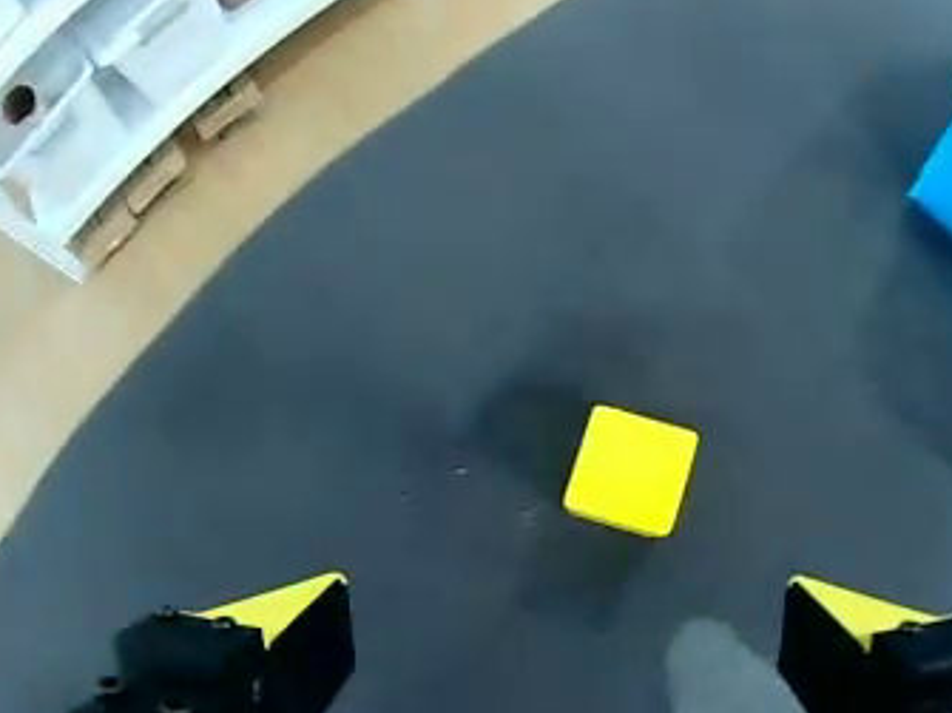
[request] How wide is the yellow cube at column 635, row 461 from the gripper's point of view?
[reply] 0.030 metres.
